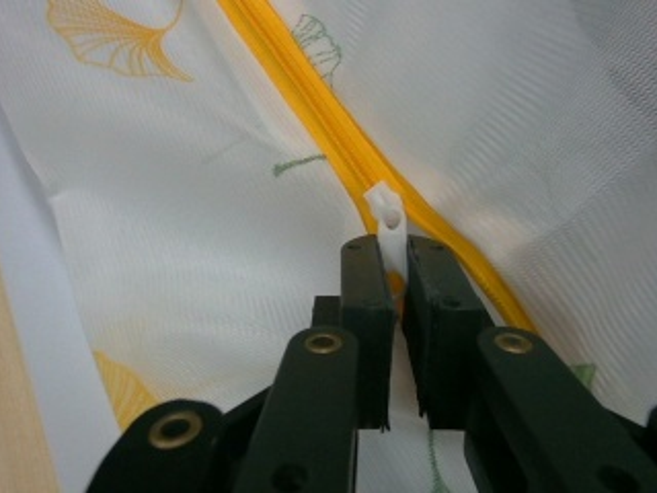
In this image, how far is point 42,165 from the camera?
0.564 feet

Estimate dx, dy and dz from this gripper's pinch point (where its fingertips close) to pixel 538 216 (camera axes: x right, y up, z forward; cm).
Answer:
(4.3, 1.4, 0.7)

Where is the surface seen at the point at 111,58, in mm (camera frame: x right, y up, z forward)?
(-85, 74, 179)

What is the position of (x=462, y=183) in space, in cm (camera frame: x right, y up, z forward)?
(4.1, 1.9, 13.3)

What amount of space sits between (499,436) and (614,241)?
0.301ft

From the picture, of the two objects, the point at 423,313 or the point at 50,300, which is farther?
the point at 50,300

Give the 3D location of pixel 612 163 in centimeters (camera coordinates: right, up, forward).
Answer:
(8.9, 2.6, 13.4)

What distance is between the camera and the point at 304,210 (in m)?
0.140

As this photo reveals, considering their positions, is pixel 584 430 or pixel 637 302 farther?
pixel 637 302

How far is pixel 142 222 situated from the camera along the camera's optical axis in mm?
155

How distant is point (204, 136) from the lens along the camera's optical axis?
6.48 inches

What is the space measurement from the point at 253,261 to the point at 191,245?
0.91 inches

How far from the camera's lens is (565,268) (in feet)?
0.355

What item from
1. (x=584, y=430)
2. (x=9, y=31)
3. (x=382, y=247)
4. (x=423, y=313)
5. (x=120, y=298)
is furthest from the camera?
(x=9, y=31)

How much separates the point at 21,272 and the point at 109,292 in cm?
5.5

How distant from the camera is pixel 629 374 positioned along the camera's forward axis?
0.094 metres

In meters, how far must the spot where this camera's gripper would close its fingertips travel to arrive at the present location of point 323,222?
0.032

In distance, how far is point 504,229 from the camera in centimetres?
11.8

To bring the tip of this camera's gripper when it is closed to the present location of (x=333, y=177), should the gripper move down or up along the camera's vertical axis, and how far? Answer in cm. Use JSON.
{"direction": "up", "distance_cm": 2.8}

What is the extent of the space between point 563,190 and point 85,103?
6.86 inches

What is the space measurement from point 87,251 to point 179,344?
0.055m

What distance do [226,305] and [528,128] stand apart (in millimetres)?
111

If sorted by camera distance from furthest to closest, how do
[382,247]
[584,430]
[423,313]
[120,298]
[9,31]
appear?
[9,31], [120,298], [382,247], [423,313], [584,430]

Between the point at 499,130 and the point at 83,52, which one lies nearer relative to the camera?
the point at 499,130

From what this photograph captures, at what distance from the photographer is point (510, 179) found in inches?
5.13

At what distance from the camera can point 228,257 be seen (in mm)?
139

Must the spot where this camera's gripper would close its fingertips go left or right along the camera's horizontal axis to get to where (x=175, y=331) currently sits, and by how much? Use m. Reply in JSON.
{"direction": "left", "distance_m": 0.057}
